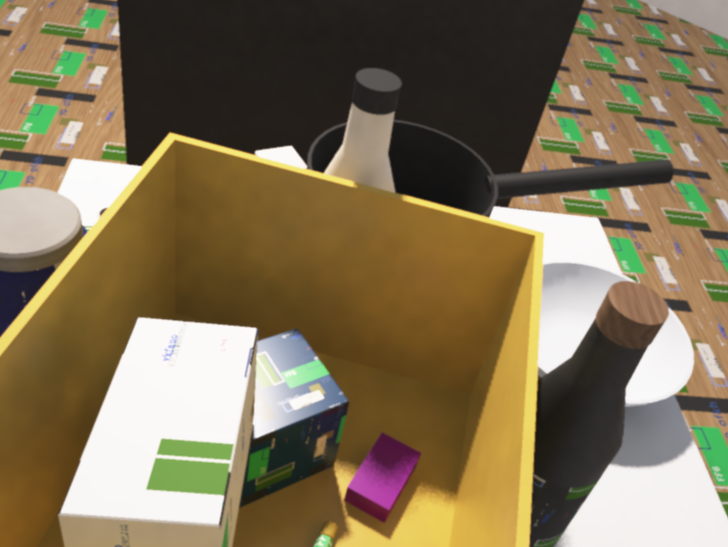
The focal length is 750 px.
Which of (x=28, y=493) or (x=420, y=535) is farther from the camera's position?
(x=420, y=535)

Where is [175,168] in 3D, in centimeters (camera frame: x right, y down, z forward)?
(-13.0, -7.3, 51.8)

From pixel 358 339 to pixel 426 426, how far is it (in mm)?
85

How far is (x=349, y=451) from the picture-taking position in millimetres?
541

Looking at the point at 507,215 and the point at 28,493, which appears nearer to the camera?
the point at 28,493

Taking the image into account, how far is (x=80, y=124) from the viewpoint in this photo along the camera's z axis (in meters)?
1.896

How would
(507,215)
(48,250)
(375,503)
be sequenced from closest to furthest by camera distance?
(48,250) → (375,503) → (507,215)

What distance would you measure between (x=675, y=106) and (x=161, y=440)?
258.4cm

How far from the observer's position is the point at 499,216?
0.798 meters

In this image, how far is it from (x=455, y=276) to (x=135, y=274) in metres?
0.218

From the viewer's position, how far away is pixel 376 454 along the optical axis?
0.523 m

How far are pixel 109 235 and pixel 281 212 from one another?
0.412ft

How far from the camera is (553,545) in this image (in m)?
0.468

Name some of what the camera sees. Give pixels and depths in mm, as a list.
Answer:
- box (165, 458): 335 mm
- block (382, 477): 510 mm
- bottle (587, 411): 386 mm

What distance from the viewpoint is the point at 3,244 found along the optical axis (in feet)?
1.471

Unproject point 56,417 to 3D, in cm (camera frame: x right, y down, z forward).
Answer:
(-17.7, 8.3, 43.2)

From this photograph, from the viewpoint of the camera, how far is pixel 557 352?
652 millimetres

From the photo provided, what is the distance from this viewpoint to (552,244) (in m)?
0.776
